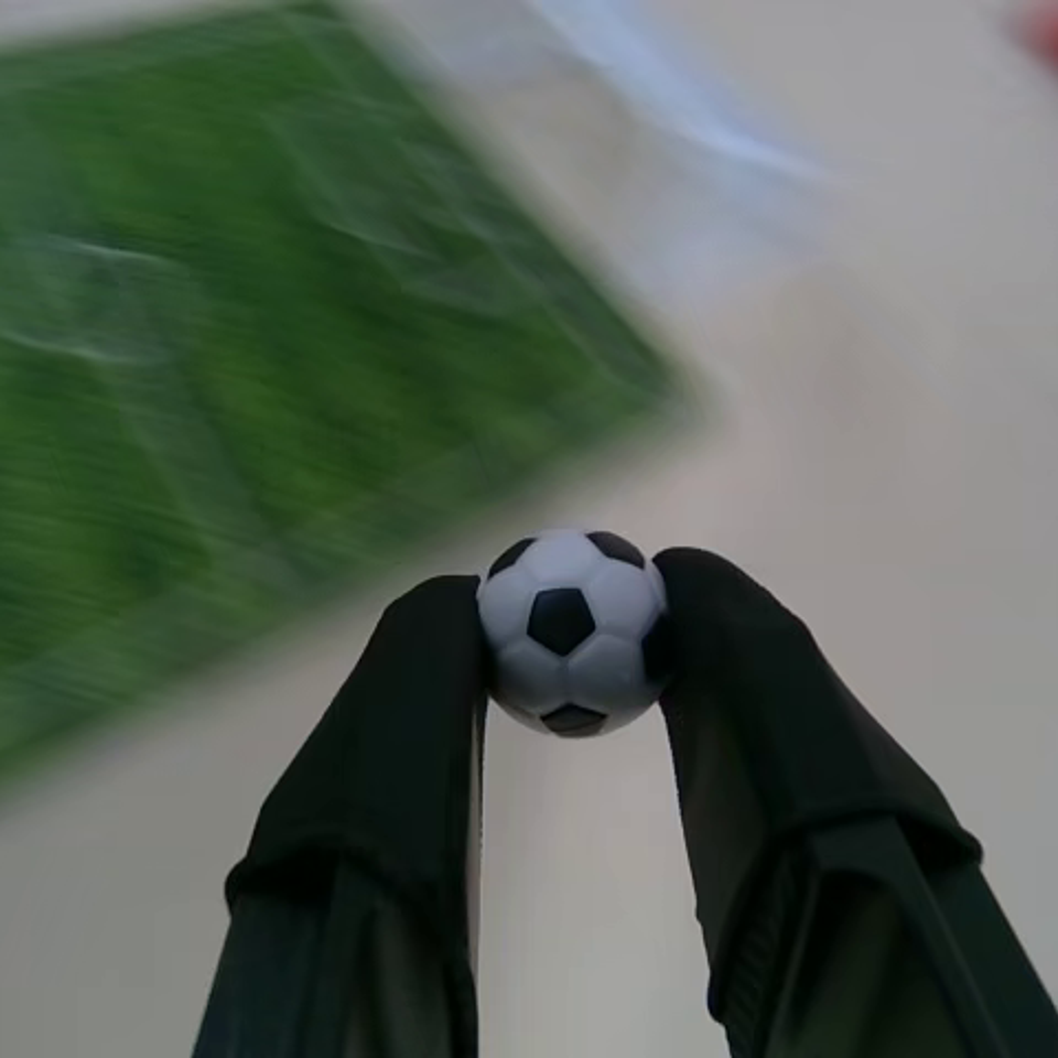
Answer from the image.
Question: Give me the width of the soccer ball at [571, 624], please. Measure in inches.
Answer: 0.7 in.

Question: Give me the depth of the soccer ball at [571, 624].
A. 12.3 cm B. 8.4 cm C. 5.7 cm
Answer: B

